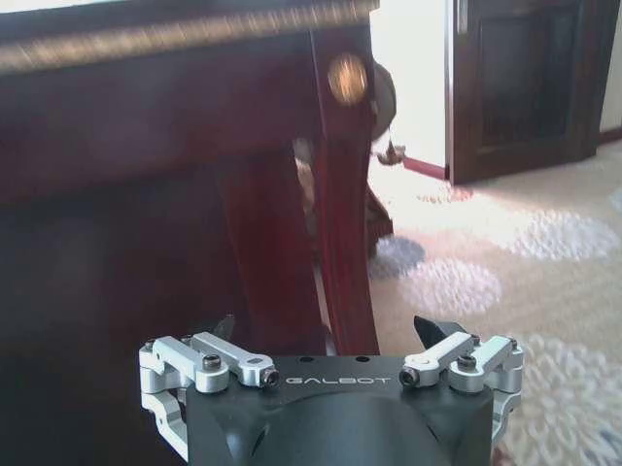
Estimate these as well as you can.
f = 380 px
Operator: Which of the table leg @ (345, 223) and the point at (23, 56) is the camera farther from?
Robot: the table leg @ (345, 223)
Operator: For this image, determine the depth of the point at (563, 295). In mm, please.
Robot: ~1112 mm
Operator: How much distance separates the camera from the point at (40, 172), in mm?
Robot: ~345 mm
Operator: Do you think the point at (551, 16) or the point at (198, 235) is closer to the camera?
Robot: the point at (198, 235)
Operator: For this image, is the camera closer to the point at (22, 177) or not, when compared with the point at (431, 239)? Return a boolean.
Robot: true
